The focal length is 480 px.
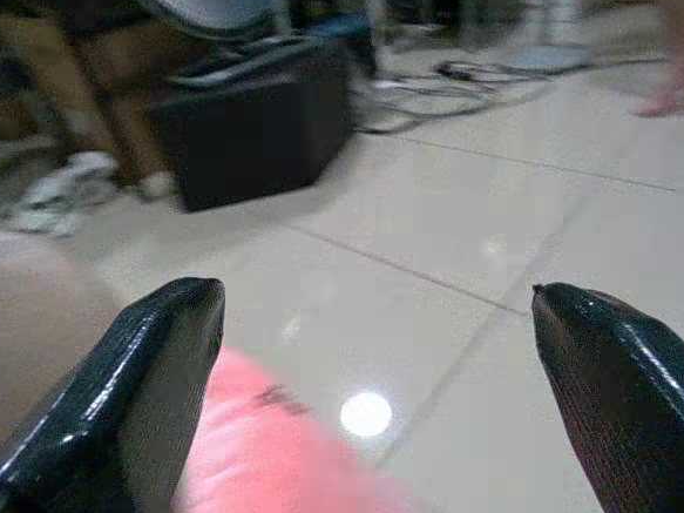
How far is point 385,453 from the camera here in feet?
2.25

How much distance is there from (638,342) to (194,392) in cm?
7.4

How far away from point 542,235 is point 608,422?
99.8 cm

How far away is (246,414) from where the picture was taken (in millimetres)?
327

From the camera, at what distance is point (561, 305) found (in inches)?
3.62

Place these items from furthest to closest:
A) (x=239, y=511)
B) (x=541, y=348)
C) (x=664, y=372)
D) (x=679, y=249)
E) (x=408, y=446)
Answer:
(x=679, y=249) > (x=408, y=446) > (x=239, y=511) > (x=541, y=348) > (x=664, y=372)

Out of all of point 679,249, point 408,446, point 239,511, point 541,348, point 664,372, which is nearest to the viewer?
point 664,372

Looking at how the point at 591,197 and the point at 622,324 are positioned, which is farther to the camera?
the point at 591,197

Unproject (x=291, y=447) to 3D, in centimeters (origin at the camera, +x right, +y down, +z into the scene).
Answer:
(-3.5, 13.1, 32.8)

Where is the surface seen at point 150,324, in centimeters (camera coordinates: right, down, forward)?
(-3.0, 1.1, 7.4)

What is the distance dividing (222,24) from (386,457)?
1.02 meters

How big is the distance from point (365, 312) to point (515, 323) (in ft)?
0.88

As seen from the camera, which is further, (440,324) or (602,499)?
(440,324)

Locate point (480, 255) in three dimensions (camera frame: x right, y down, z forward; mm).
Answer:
(281, -2, 977)

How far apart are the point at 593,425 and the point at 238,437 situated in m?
0.27

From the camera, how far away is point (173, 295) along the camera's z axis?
84 mm

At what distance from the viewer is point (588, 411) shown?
82 millimetres

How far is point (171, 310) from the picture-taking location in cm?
7.9

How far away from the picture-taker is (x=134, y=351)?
6.9 cm

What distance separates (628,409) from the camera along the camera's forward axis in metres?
0.07

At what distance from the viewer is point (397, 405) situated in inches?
29.32

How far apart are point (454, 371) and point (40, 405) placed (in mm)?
769
